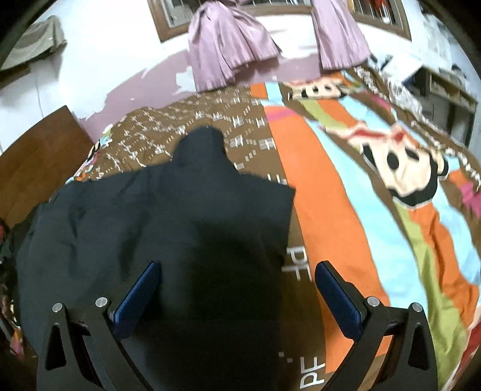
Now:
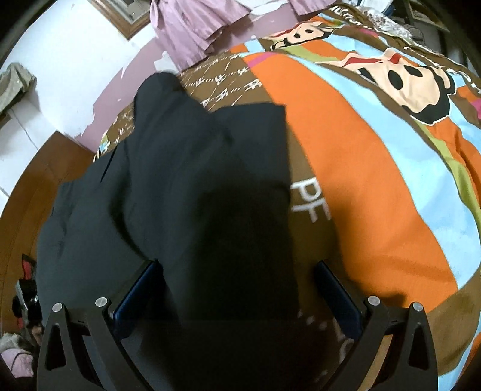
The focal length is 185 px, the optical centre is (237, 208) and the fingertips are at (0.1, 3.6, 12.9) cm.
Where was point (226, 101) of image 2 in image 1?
[241, 152]
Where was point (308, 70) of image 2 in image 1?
[318, 141]
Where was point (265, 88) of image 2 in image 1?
[278, 152]
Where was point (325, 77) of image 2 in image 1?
[331, 154]
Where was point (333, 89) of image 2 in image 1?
[335, 168]
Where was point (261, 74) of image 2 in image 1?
[277, 134]
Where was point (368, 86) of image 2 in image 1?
[364, 168]
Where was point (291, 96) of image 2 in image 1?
[300, 168]
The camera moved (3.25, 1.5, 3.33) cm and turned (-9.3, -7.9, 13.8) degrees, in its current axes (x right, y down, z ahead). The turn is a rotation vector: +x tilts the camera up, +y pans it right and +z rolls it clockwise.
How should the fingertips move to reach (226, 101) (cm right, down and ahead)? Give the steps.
Same point in image 1: (241, 152)
Lens distortion: large, but it has little effect on this depth
With the camera's turn undone = (241, 152) rotated by (9.3, 7.9, -13.8) degrees = (249, 114)
Shift in x = 249 - 226 = 23 px
Pixels from centre = 249 - 237 = 12 px
Depth = (focal length · move right - pixels from centre · move ahead) / shift = (185 · 3.25 - 12 · 3.33) / 23 = (601.25 - 39.96) / 23 = 561.29 / 23 = 24.4 cm
Right of the camera ≈ -1.6 cm
Down from the camera ≈ -16.1 cm
Offset = (right, down, depth) - fingertips = (-1.6, -16.1, 24.4) - (0.1, 3.6, 12.9) = (-1.7, -19.7, 11.5) cm
Between the fingers? no
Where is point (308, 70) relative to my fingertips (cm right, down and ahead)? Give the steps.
Same point in image 1: (318, 141)
Lens distortion: too large to triangulate
Depth ≈ 18.7 cm
Right of the camera ≈ 9.8 cm
Down from the camera ≈ -19.1 cm
Offset = (right, down, depth) - fingertips = (9.8, -19.1, 18.7) - (0.1, 3.6, 12.9) = (9.7, -22.7, 5.8) cm
Between the fingers? no
